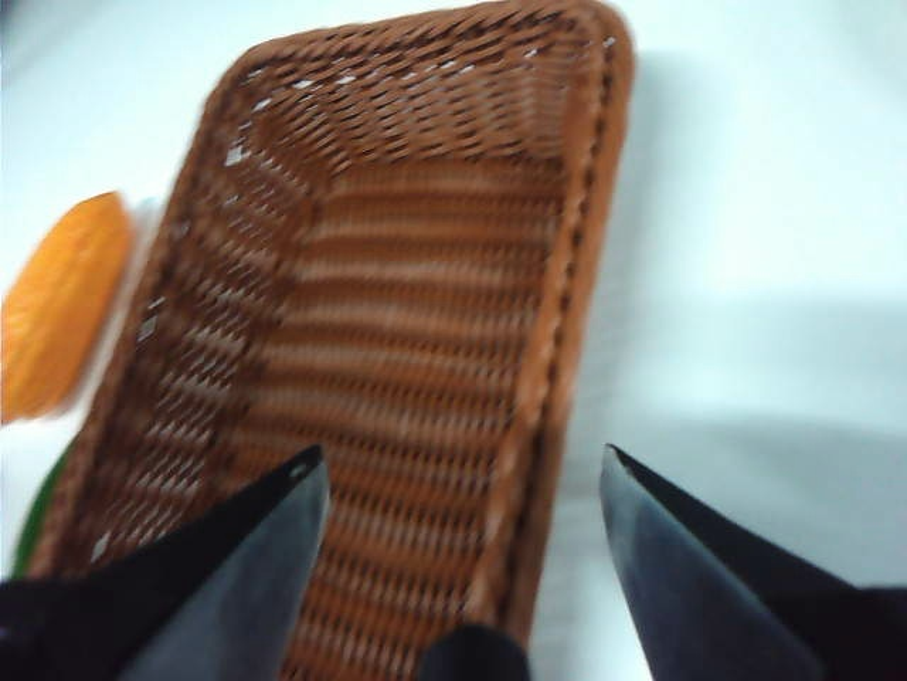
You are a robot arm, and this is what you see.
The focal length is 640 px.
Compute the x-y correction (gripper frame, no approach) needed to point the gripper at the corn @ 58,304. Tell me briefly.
The gripper should go 20.7 cm left and 3.0 cm down.
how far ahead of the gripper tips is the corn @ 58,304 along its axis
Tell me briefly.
About 20.7 cm, forward only.
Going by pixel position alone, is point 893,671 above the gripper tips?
No.
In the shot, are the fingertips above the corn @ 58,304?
No.
